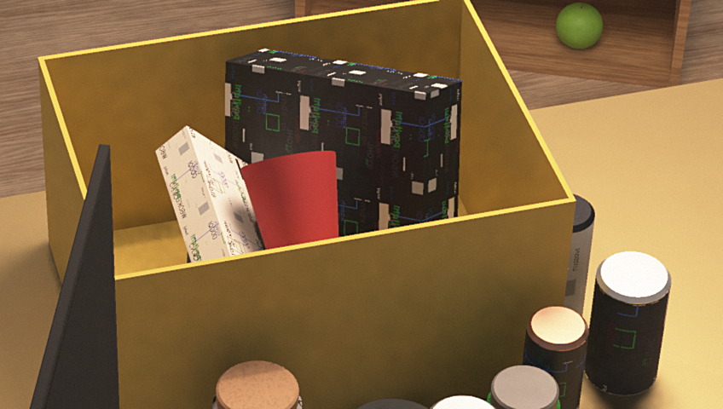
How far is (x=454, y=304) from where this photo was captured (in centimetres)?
225.6

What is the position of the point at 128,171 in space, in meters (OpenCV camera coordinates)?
(-0.217, -0.031, 2.448)

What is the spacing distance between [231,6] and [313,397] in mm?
1951

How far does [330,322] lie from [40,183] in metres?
1.667

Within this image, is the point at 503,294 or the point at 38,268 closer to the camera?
the point at 503,294

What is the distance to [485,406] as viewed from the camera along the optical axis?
2168mm

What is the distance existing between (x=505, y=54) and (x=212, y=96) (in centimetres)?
169.7

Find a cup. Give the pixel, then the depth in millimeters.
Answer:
(294, 198), 2203 millimeters

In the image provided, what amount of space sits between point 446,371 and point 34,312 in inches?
15.34

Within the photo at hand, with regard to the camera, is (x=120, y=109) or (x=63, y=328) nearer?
(x=63, y=328)

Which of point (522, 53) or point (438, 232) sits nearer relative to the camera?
point (438, 232)

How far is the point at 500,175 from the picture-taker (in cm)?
240.2

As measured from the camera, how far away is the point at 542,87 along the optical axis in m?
4.039

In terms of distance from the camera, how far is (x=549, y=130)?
8.628 ft

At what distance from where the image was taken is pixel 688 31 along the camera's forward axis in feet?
13.644

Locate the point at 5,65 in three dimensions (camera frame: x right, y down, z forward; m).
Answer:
(-0.546, -0.214, 4.033)

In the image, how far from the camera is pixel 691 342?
240.8 centimetres

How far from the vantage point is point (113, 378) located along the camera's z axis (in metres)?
2.053
